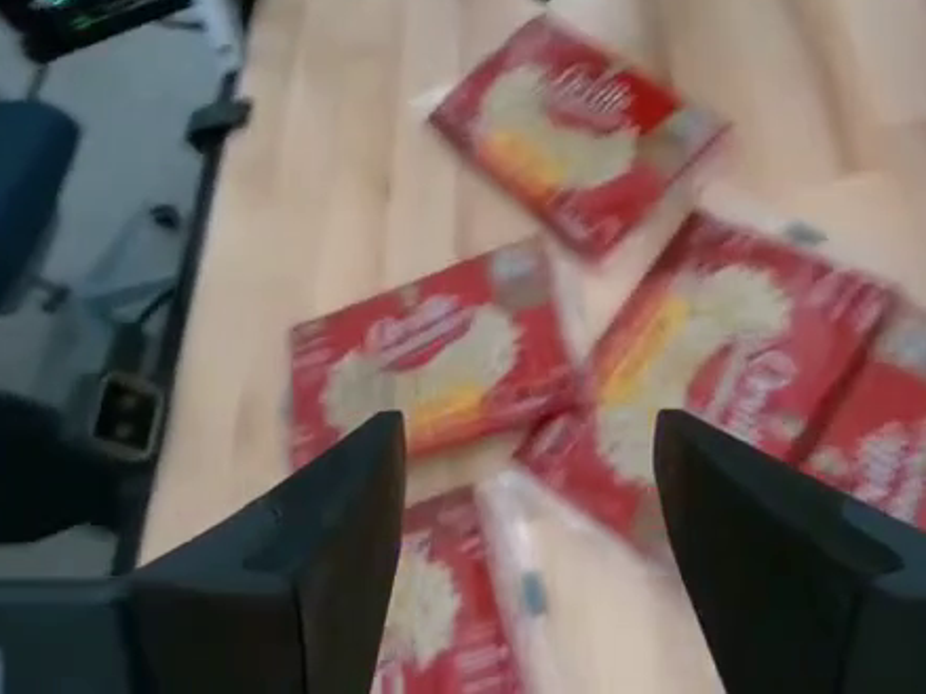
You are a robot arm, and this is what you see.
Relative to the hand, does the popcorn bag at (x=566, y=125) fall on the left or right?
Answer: right
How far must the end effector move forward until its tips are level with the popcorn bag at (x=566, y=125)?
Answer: 32.1 cm more.
